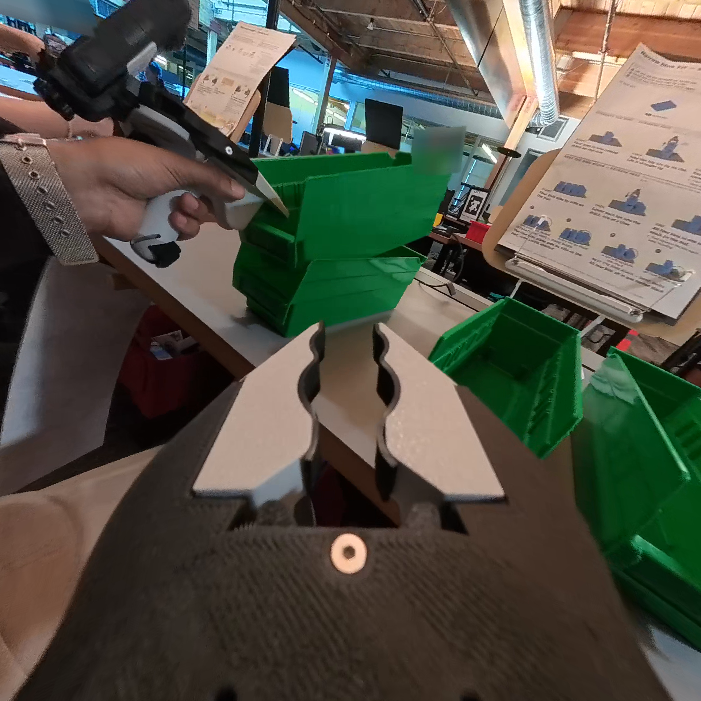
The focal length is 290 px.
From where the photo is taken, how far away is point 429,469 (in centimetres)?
6.8

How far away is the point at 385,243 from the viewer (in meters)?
0.370

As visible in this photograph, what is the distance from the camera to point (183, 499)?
0.203 feet

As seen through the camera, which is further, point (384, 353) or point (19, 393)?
point (19, 393)

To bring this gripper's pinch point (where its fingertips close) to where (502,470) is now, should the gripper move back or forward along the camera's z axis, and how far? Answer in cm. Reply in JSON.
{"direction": "back", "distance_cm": 8.5}

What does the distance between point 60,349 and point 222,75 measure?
1.074m

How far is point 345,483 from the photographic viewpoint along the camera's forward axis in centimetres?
28.5

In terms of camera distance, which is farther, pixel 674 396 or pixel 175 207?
pixel 674 396

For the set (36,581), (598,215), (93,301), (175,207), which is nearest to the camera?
(36,581)

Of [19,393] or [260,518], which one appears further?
[19,393]

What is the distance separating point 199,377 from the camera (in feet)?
3.291

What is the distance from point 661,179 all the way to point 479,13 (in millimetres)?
4294

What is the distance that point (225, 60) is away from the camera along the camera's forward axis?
1039mm

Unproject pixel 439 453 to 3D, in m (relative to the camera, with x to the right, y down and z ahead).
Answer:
(0.022, 0.025, 0.072)

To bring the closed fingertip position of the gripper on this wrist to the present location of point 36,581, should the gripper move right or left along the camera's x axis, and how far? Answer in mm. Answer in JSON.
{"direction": "left", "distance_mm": 197}

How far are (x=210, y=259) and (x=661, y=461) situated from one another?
0.544 metres

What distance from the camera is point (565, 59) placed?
4.584 m

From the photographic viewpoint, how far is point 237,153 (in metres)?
0.256

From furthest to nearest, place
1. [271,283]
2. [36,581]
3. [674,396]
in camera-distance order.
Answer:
[674,396] > [271,283] > [36,581]

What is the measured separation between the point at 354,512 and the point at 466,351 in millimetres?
207

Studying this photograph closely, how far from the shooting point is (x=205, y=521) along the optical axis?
58mm

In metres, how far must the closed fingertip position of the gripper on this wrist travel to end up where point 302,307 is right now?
0.194

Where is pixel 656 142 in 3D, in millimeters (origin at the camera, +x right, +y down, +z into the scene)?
(505, -343, 485)

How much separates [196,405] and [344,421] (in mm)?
981

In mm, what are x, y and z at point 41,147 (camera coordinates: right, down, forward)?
(-193, -126, 183)

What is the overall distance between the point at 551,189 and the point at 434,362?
1.655 ft

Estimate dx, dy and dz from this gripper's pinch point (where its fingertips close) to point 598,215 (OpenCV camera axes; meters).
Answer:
(0.415, -0.211, 0.339)
